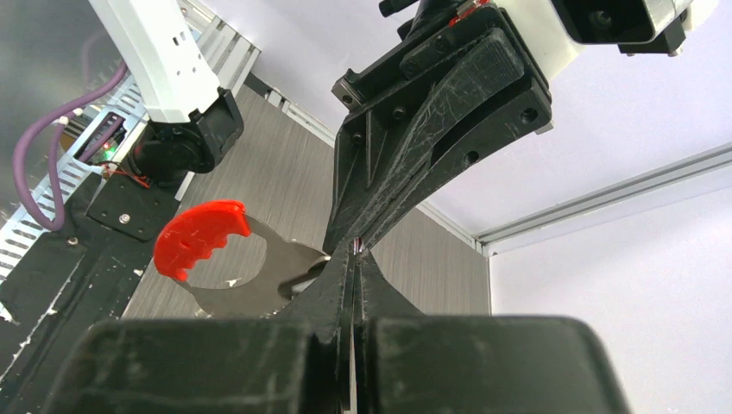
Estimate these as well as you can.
### How far is pixel (159,307) from me, looking through this camera (cm)? No need to be exact.
about 42 centimetres

### Of pixel (263,124) and pixel (306,256), which is a longer way from the camera?
pixel (263,124)

### Say which is more distant from the camera: pixel (706,278) or pixel (173,214).
pixel (706,278)

### Kindly provide the distance between pixel (424,132) and pixel (666,159). Give it in cm. No need to be exact.
about 80 centimetres

### Of pixel (424,132) and pixel (666,159), which one is farther from the camera?
pixel (666,159)

